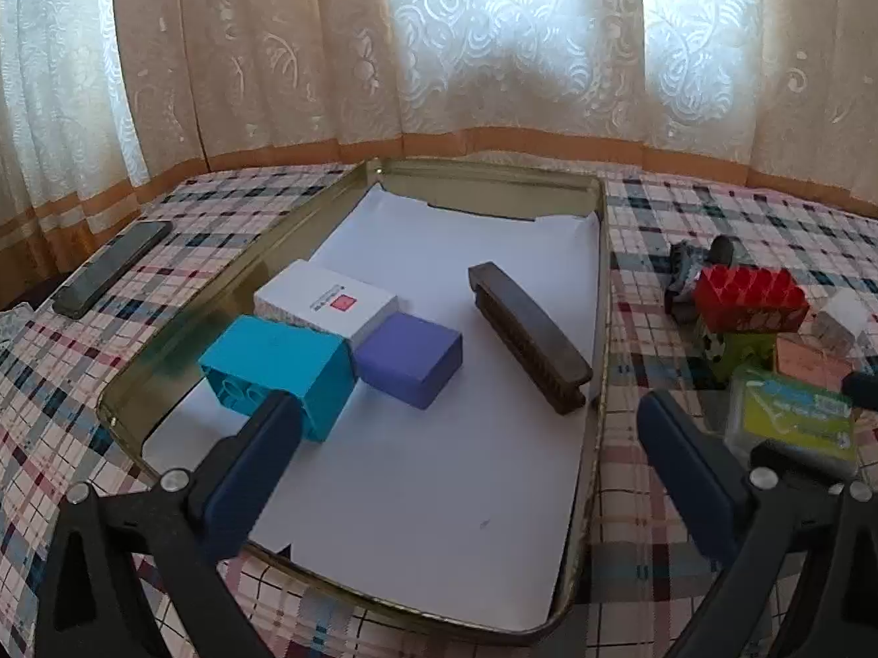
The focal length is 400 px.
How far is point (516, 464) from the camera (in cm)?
15.1
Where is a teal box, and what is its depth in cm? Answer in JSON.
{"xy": [257, 358], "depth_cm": 15.8}
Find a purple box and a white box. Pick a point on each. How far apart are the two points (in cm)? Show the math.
Purple box: pixel (407, 358), depth ≈ 17.8 cm
White box: pixel (308, 295), depth ≈ 20.5 cm
Difference across the image ≈ 6.4 cm
Depth difference = 20.5 - 17.8 = 2.7 cm
Distance = sqrt(difference across the image^2 + depth difference^2) = sqrt(6.4^2 + 2.7^2) = 6.9 cm
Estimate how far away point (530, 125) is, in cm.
43.6
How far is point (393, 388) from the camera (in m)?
0.18
